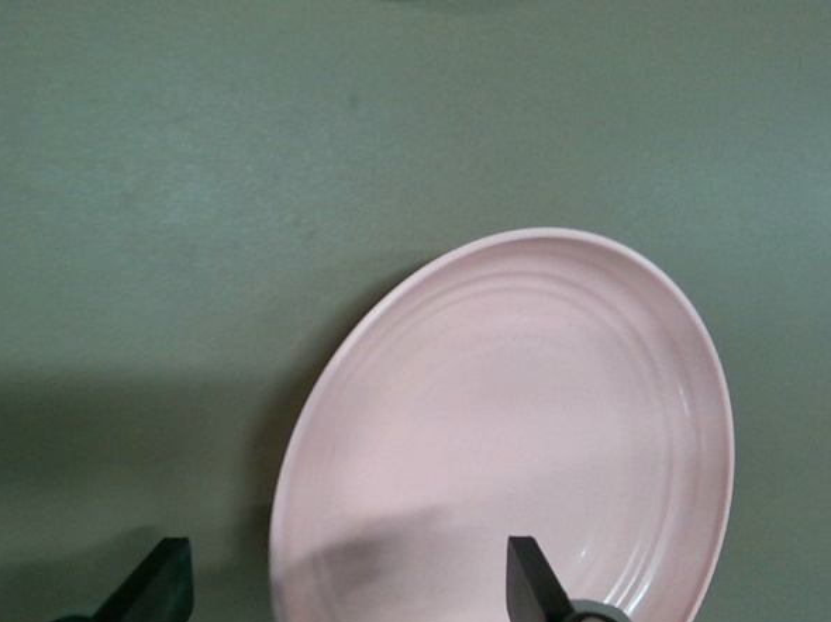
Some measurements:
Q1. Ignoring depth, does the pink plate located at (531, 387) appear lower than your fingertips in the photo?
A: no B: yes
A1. A: no

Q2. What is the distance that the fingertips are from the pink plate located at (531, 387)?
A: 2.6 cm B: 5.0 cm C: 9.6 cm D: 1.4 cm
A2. C: 9.6 cm

